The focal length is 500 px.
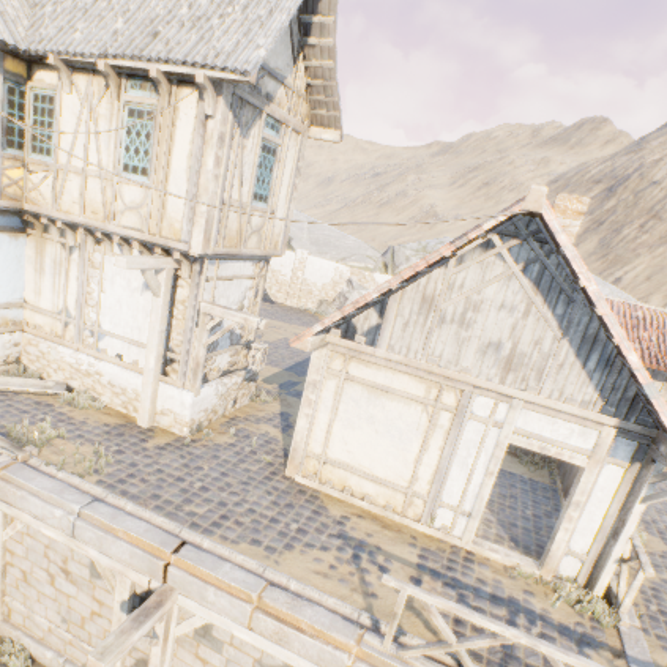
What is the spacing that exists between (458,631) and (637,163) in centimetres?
7900

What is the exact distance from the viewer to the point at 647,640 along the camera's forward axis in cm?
785

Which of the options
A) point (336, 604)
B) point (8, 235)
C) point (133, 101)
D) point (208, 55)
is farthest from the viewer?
point (8, 235)

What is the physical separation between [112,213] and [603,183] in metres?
75.2

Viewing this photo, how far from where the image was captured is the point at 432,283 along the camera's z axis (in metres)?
8.72

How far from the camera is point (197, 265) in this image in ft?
33.9

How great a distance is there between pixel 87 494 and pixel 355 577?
4.62 m

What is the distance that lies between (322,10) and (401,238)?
72.1 meters

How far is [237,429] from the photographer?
1178cm

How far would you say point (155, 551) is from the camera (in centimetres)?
694

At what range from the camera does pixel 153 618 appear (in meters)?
6.24

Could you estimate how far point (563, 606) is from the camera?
818 centimetres

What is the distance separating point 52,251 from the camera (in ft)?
37.8

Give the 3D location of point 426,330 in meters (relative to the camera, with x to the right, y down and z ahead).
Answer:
(1.55, 0.00, 8.84)

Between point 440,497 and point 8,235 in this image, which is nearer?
point 440,497

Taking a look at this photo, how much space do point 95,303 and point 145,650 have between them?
24.4ft

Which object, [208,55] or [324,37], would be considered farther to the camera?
[324,37]

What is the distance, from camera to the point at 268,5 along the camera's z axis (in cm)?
947

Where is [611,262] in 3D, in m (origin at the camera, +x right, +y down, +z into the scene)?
(26.92, -6.55, 53.13)

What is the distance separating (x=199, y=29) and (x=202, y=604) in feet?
31.4

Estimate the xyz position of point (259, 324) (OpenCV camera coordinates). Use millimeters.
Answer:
(-1513, -142, 10028)

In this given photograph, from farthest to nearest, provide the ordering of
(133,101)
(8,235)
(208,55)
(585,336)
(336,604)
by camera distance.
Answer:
(8,235) > (133,101) > (208,55) > (585,336) > (336,604)
